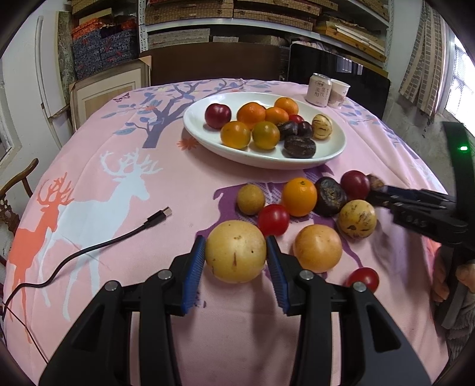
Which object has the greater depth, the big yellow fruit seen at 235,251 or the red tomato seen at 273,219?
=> The red tomato.
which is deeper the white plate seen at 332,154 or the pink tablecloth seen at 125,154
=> The pink tablecloth.
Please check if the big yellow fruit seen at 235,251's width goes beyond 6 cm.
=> No.
